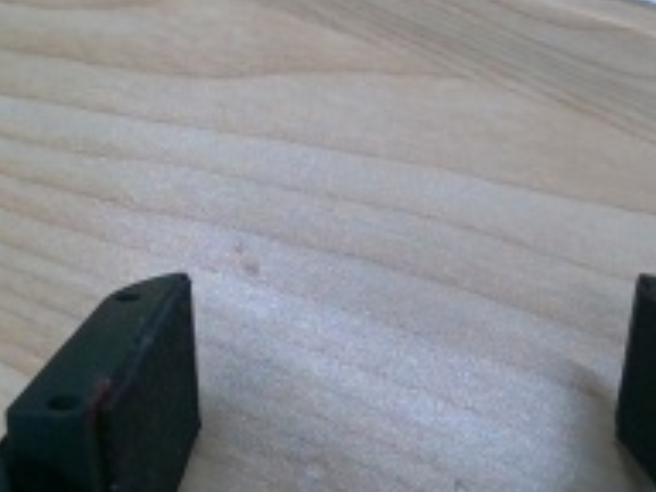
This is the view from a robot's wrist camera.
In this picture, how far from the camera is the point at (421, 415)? Relative to the camera, the point at (421, 415) sits at a depth of 115 millimetres.
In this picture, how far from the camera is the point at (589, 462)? Relative to the camera, the point at (589, 462) sits at a depth of 110 millimetres.
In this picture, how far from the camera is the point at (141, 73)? Relative to the camera, the point at (141, 73) sits at a depth of 154 millimetres.
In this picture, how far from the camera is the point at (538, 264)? Relative to the camera, the point at (538, 264) sits at a depth of 128 millimetres.
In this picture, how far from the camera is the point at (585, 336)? Relative to the camera, the point at (585, 336) sits at a depth of 121 millimetres.
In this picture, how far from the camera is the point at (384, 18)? Relative to the camera, the point at (384, 18) sits at a depth of 161 millimetres.
